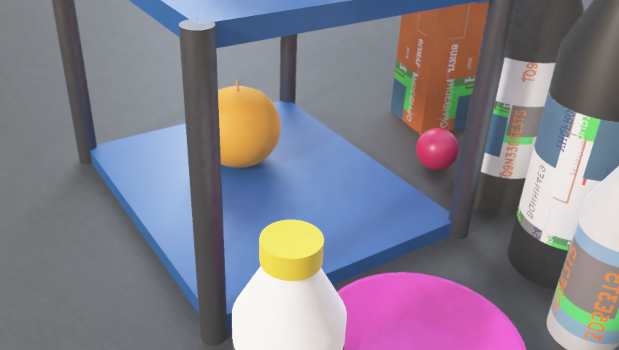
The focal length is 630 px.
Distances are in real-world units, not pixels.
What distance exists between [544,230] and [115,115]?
1.603ft

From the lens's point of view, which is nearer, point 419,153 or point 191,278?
point 191,278

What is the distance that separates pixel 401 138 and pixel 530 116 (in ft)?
0.642

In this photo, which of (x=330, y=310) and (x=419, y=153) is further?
(x=419, y=153)

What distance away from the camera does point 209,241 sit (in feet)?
1.289

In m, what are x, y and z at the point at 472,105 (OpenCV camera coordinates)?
(0.127, -0.054, 0.495)

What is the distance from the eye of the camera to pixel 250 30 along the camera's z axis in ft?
1.149

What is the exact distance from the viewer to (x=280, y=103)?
0.745 m

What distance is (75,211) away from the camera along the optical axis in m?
0.570

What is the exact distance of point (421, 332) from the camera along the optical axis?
0.453 m

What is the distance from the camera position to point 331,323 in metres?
0.304

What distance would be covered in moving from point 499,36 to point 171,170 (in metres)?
0.323

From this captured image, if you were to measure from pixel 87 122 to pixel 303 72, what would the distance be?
13.28 inches

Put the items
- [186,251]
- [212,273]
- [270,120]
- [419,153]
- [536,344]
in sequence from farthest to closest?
[419,153]
[270,120]
[186,251]
[536,344]
[212,273]

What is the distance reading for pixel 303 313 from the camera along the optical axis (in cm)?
29.5

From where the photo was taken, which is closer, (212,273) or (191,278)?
(212,273)

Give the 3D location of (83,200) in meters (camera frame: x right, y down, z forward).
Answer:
(-0.209, 0.023, 0.586)

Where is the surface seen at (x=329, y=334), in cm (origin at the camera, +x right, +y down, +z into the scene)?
(1.0, 7.6, 30.2)

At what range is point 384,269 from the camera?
51.7 centimetres

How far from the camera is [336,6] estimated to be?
37.6cm

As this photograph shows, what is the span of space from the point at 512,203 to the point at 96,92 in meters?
0.511

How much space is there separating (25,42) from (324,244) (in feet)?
2.103

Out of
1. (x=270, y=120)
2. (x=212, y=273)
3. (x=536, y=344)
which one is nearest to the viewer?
(x=212, y=273)
